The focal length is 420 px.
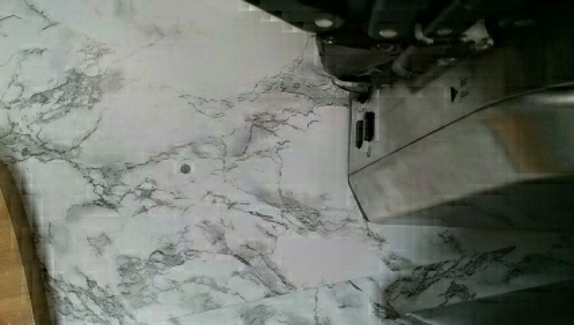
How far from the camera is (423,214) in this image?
21.1cm

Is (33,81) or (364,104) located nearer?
(364,104)

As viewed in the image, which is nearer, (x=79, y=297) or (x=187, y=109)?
(x=79, y=297)

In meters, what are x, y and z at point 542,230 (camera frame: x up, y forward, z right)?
(-0.050, 0.285, 0.169)

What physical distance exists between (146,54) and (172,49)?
0.017 metres

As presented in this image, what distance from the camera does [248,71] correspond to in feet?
0.925

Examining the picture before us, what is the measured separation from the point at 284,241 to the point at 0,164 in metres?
0.171

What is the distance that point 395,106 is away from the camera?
0.627ft

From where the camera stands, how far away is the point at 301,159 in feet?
0.906

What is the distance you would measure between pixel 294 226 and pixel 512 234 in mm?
152

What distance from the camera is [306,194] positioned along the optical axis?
0.272 metres

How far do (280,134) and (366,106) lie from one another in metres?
0.067

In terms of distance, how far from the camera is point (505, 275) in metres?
0.283

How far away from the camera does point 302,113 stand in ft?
0.927

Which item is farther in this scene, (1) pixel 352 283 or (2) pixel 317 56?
(2) pixel 317 56

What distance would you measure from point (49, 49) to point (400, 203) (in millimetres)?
233

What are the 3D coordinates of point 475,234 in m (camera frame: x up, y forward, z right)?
(-0.052, 0.285, 0.124)

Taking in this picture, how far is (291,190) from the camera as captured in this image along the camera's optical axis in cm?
27.1

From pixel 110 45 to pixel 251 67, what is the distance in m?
0.091

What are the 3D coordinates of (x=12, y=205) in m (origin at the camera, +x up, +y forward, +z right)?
(-0.026, 0.232, -0.156)

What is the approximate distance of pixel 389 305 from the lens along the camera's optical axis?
266mm
